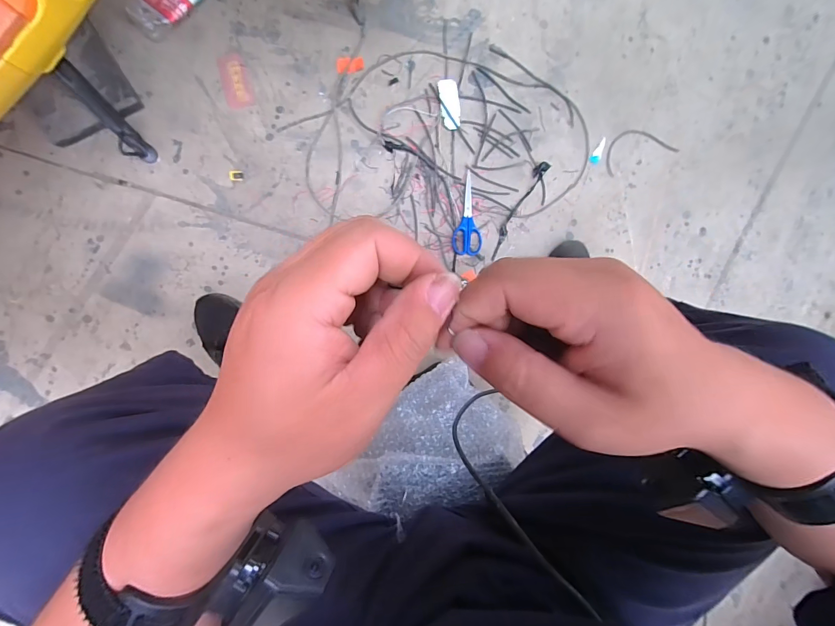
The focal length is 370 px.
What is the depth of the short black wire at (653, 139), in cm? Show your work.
Edge pixels: (608, 174), (678, 148)
Actual size ~ 15.7 cm
Apparent size = sqrt((678 - 608)**2 + (174 - 148)**2) = 75 px
Depth = focal length * actual size / apparent size = 370 * 15.7 / 75 = 77.5 cm
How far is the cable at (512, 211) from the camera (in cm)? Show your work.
Edge pixels: (550, 164), (494, 260)
Actual size ~ 22.5 cm
Apparent size = sqrt((550 - 494)**2 + (260 - 164)**2) = 111 px
Depth = focal length * actual size / apparent size = 370 * 22.5 / 111 = 75.0 cm
